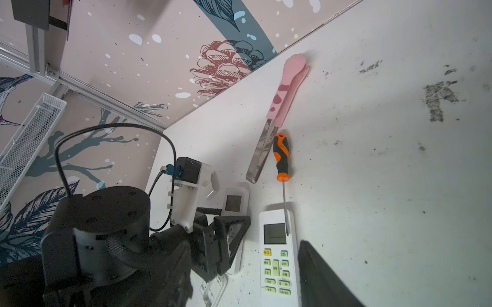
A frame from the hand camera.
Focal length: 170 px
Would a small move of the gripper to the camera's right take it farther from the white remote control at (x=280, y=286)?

No

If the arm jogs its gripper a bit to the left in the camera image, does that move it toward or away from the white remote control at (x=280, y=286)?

Away from

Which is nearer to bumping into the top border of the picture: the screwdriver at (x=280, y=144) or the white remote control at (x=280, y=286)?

The screwdriver

